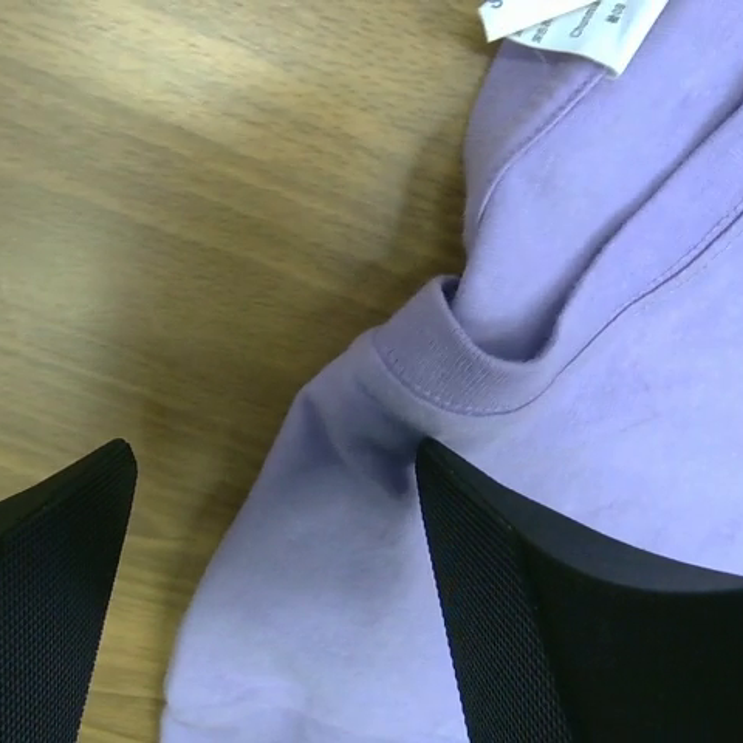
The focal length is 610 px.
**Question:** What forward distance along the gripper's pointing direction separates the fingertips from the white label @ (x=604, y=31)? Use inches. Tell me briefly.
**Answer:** The white label @ (x=604, y=31): 2.0 inches.

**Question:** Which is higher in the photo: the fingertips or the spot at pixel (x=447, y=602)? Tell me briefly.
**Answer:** In the photo, the fingertips appear higher than the spot at pixel (x=447, y=602).

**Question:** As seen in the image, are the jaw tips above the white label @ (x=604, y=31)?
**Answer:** No.

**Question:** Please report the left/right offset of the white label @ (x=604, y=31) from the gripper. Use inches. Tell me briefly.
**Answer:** 2.7 inches right to line up with the white label @ (x=604, y=31).

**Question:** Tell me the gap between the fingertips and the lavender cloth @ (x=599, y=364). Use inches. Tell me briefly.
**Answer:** 3.3 inches from the fingertips.

